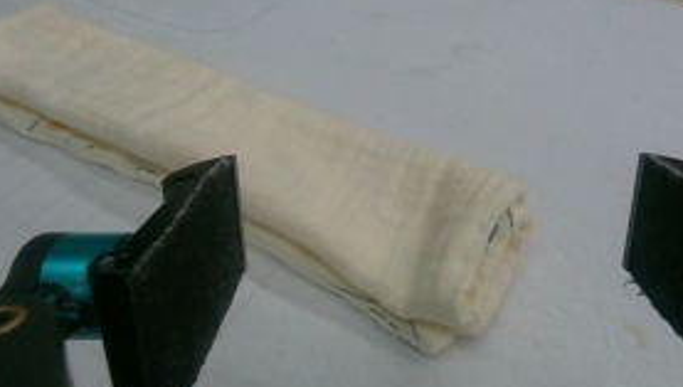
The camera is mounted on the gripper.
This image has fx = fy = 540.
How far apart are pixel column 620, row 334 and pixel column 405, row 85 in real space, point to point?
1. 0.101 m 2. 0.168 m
2

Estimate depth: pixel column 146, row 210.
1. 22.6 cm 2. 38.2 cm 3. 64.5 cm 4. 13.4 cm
1

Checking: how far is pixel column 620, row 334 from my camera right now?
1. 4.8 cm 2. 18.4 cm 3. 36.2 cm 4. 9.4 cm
2

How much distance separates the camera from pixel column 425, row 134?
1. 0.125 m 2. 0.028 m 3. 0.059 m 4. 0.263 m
4

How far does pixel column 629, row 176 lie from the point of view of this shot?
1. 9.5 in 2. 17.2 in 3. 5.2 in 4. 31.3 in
1

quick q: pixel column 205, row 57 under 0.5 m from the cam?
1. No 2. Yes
2

